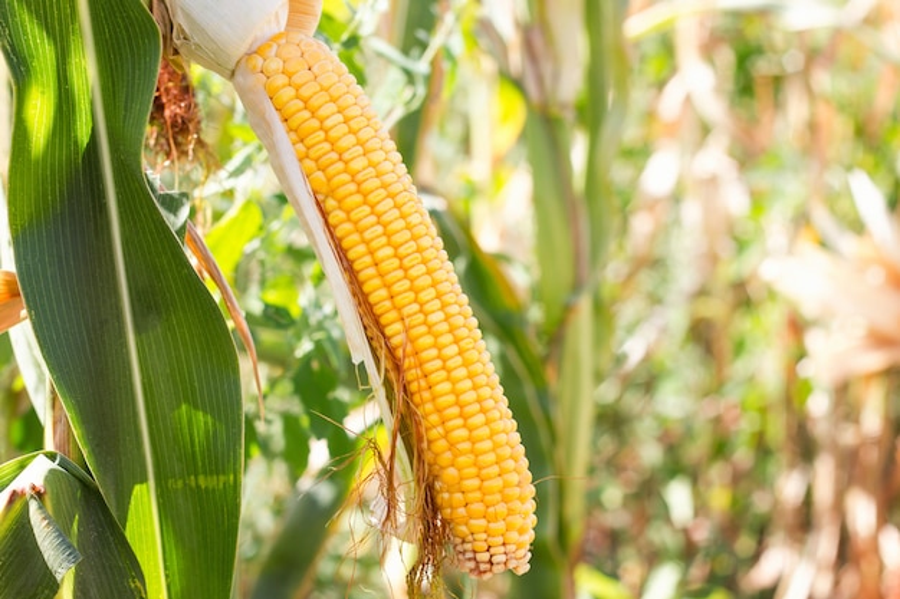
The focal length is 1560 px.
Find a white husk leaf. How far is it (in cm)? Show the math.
Position in the image: (318, 237)
Edge pixels: (240, 65), (409, 479)
Apparent span = √((409 − 240)² + (479 − 65)²) = 447 px
True span ≈ 14.2 cm
Distance = focal length × true span ÷ apparent span = 1560 × 14.2 ÷ 447 = 49.6 cm
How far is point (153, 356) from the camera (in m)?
0.504
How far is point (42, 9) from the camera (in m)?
0.488
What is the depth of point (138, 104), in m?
0.492
